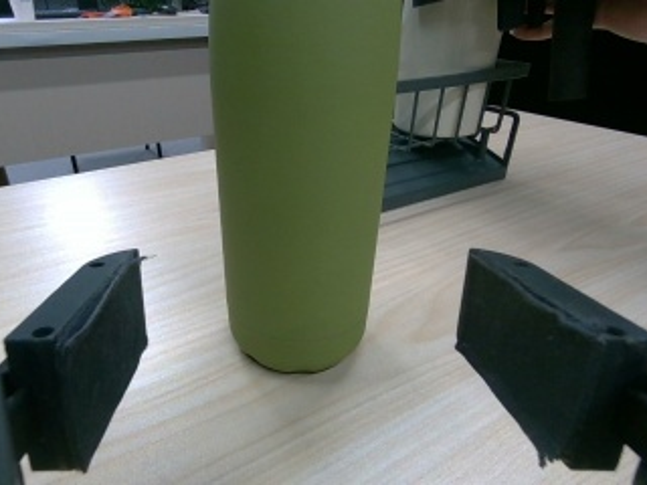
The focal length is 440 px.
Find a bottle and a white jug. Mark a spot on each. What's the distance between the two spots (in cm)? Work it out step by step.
Bottle: at (298, 172), depth ≈ 16.1 cm
White jug: at (445, 61), depth ≈ 35.2 cm
Difference in the image plane ≈ 17.9 cm
Depth difference = 35.2 - 16.1 = 19.1 cm
Total distance = √(difference in the image plane² + depth difference²) = √(17.9² + 19.1²) = 26.2 cm
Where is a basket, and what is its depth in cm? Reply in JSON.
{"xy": [445, 152], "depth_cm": 42.7}
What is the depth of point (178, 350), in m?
0.231
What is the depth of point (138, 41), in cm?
142.2
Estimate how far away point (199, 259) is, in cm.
31.2
